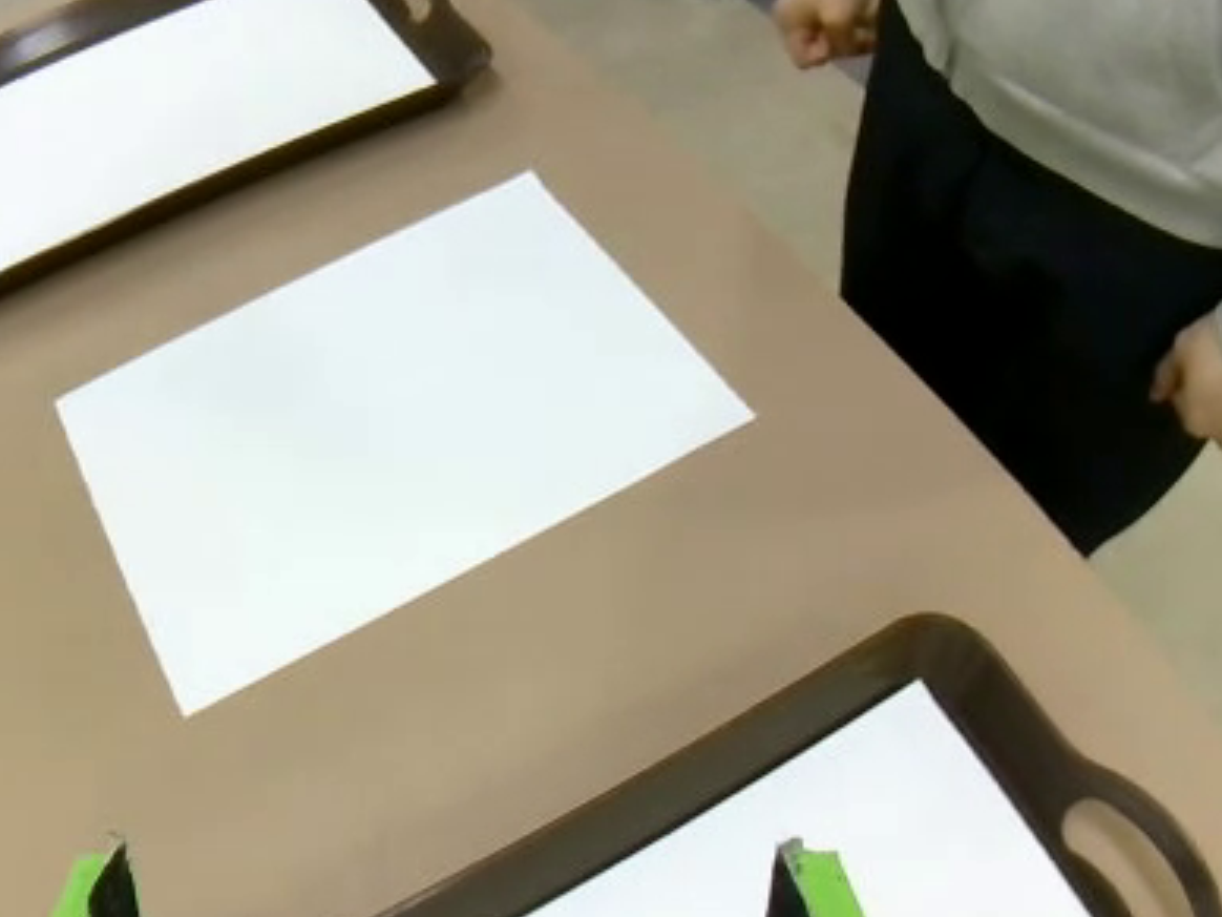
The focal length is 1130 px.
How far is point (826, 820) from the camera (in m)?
0.411
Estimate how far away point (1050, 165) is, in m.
0.580
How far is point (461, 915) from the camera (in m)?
0.401
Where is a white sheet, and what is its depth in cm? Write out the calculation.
Location: (433, 398)
Opposite edges: (118, 560), (644, 296)
Size in the image = √((644 − 118)² + (560 − 296)²) = 589 px
Actual size ≈ 29.4 cm
Distance from the camera = focal length × actual size ÷ size in the image = 1130 × 29.4 ÷ 589 = 56.4 cm
